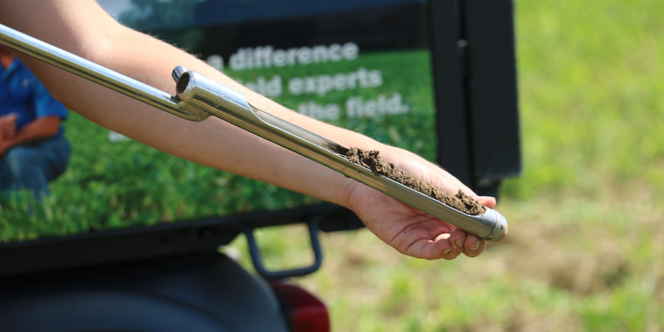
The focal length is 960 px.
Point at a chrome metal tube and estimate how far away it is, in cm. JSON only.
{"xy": [323, 150], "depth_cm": 105.7}
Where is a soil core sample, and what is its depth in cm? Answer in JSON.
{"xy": [413, 181], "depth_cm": 110.7}
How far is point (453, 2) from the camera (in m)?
1.54
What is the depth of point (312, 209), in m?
1.58
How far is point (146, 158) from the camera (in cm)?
151.7
